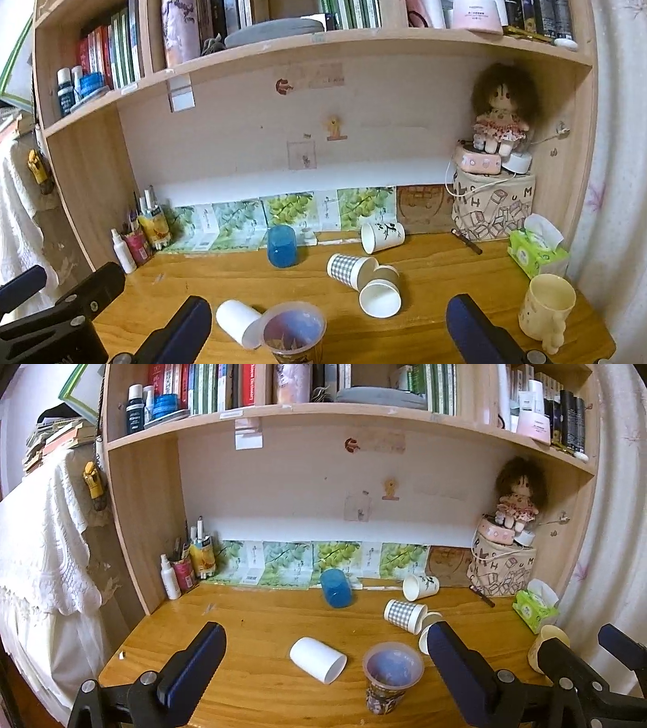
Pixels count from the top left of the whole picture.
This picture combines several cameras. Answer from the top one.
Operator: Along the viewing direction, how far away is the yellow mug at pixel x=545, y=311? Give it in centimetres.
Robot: Around 32.3 cm.
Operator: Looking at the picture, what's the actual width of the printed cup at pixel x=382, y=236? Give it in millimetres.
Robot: Around 66 mm.
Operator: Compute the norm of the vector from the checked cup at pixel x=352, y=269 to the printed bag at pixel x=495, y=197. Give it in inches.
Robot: Around 14.7 in.
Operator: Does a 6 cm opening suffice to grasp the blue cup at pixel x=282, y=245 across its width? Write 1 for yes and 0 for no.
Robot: 0
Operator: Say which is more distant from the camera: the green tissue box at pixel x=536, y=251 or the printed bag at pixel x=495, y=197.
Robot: The printed bag.
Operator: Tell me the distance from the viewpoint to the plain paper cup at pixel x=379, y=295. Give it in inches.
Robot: Around 18.5 in.
